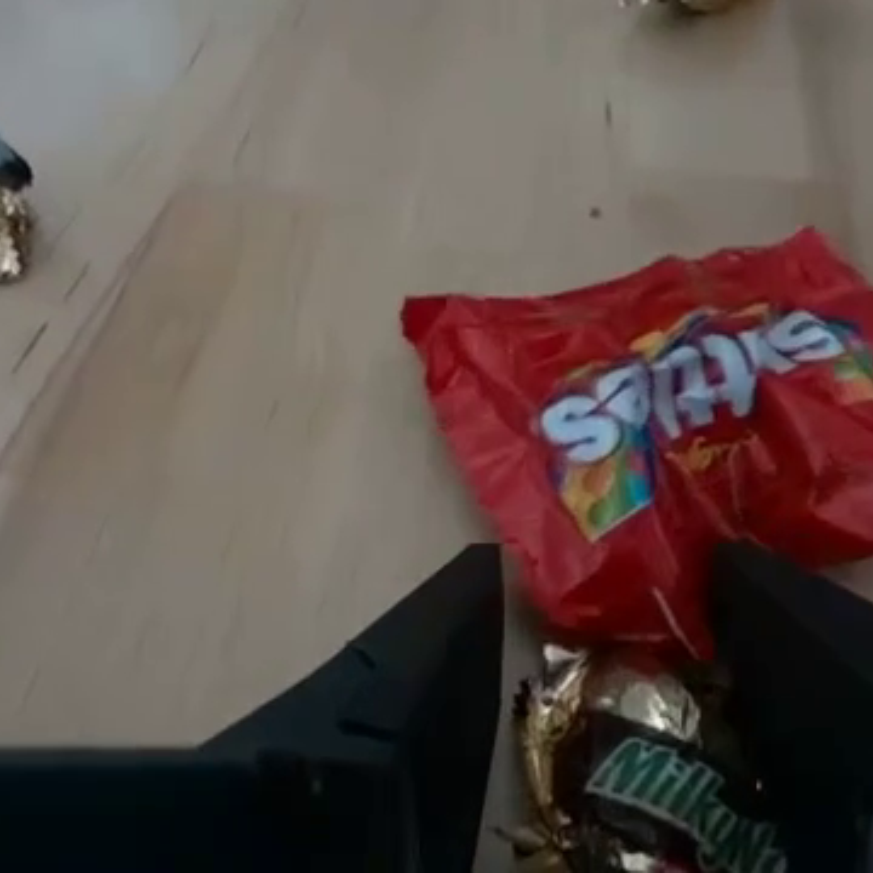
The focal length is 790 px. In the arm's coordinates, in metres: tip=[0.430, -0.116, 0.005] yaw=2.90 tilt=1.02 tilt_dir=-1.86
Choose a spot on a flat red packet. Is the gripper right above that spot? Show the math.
Flat red packet: at (694, 423)
Spot straight below the gripper: (601, 580)
Gap right in the image: about 0.009 m
Gap up in the image: about 0.012 m
Image right, in the arm's axes = (cos(yaw), sin(yaw)) = (cos(2.90), sin(2.90)) = (-0.971, 0.239)
Image up, in the arm's axes = (-sin(yaw), cos(yaw)) = (-0.239, -0.971)
Move = gap right * image right + gap up * image up = 0.009 * (-0.971, 0.239) + 0.012 * (-0.239, -0.971) = (-0.012, -0.010) m
Goal = tip + move = (0.430, -0.116) + (-0.012, -0.010) = (0.418, -0.126) m
Distance to move = sqrt((-0.012)^2 + (-0.010)^2) = 0.016 m
Lined up (within 0.02 m)? 0.016 < 0.02, so yes
